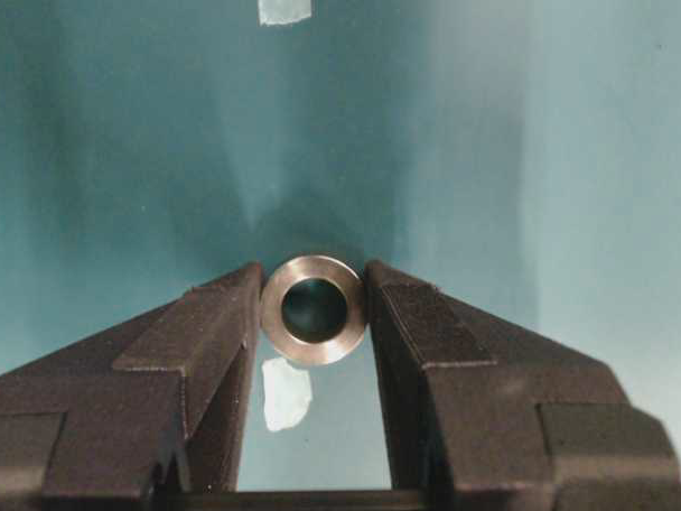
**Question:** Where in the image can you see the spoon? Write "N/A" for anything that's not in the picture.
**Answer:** N/A

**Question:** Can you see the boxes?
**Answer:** no

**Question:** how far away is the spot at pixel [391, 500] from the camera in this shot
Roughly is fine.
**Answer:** From the viewpoint of this photo, the spot at pixel [391, 500] is 8 cm away.

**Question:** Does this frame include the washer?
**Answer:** yes

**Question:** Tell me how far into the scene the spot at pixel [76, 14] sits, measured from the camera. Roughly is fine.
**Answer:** The range from the camera to the spot at pixel [76, 14] is 14 cm.

